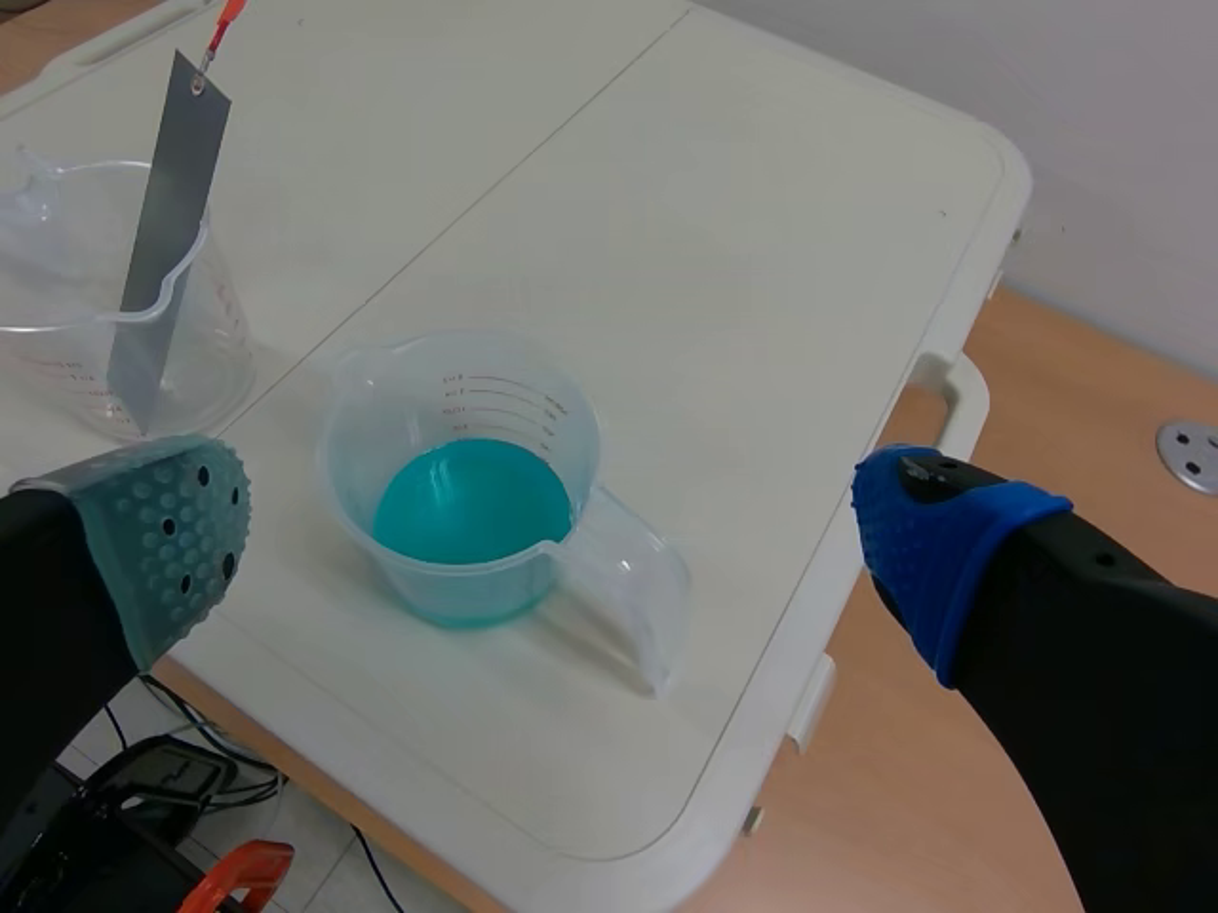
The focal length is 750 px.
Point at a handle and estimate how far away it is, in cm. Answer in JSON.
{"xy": [615, 560], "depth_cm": 25.0}
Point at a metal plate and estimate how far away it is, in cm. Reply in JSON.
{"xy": [1186, 442], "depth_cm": 65.5}
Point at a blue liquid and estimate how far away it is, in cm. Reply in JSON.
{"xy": [476, 499], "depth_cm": 32.1}
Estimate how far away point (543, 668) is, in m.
0.305
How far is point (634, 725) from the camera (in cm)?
29.7
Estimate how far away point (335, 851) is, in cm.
112.8
